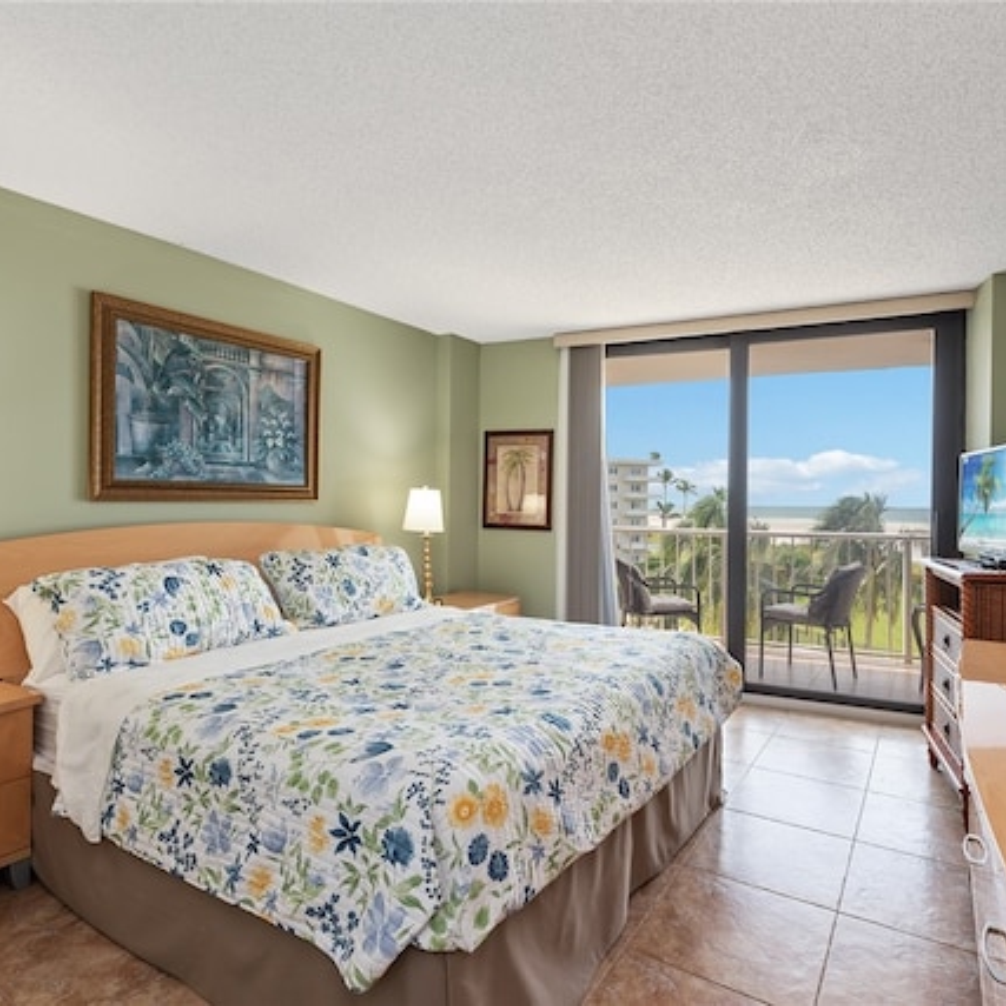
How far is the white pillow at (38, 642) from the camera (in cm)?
240.0
